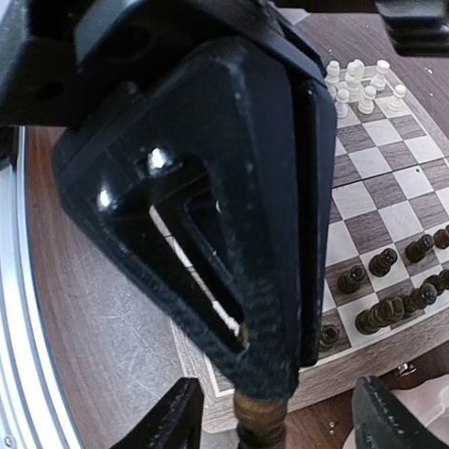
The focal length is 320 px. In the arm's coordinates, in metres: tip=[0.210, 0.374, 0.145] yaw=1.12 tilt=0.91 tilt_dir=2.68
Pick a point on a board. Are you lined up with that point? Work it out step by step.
Board: pixel (403, 181)
Going straight down, the gripper lands at: (277, 395)
Offset right in the picture ≈ 0.109 m
Offset up in the picture ≈ 0.157 m
Picture right, in the arm's axes = (cos(yaw), sin(yaw)) = (cos(1.12), sin(1.12)) = (0.436, 0.900)
Picture up, in the arm's axes = (-sin(yaw), cos(yaw)) = (-0.900, 0.436)
Move = offset right × picture right + offset up × picture up = 0.109 × (0.436, 0.900) + 0.157 × (-0.900, 0.436) = (-0.094, 0.167) m
Goal = tip + move = (0.210, 0.374) + (-0.094, 0.167) = (0.116, 0.541) m
Length of the move = √((-0.094)² + 0.167²) = 0.192 m
Lined up (within 0.02 m)? 0.192 ≥ 0.02, so no
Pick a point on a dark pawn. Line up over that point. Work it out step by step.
Dark pawn: pixel (379, 266)
Going straight down, the gripper lands at: (277, 395)
Offset right in the picture ≈ 0.072 m
Offset up in the picture ≈ 0.079 m
Picture right, in the arm's axes = (cos(yaw), sin(yaw)) = (cos(1.12), sin(1.12)) = (0.436, 0.900)
Picture up, in the arm's axes = (-sin(yaw), cos(yaw)) = (-0.900, 0.436)
Move = offset right × picture right + offset up × picture up = 0.072 × (0.436, 0.900) + 0.079 × (-0.900, 0.436) = (-0.040, 0.099) m
Goal = tip + move = (0.210, 0.374) + (-0.040, 0.099) = (0.170, 0.473) m
Length of the move = √((-0.040)² + 0.099²) = 0.107 m
Already lined up (within 0.02 m)? 0.107 ≥ 0.02, so no
